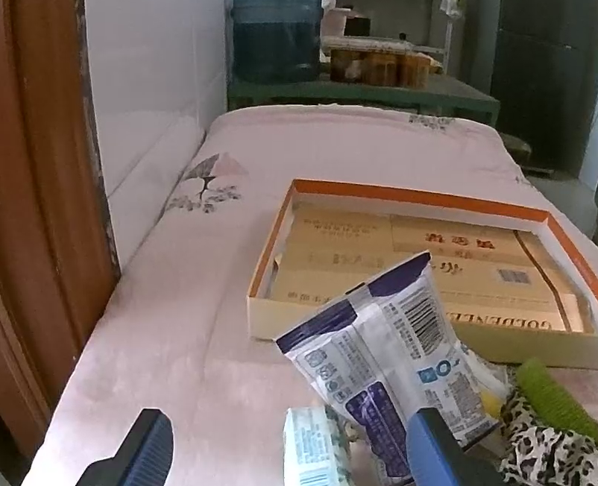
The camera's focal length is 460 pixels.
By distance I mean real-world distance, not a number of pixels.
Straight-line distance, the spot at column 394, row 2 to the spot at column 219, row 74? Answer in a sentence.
The actual distance between the spot at column 394, row 2 and the spot at column 219, row 74 is close to 64.8 in.

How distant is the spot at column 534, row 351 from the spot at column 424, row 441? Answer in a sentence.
Between the spot at column 424, row 441 and the spot at column 534, row 351, the distance is 9.5 in.

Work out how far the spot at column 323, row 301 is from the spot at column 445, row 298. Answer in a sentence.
A straight line from the spot at column 323, row 301 to the spot at column 445, row 298 would be 4.0 in long.

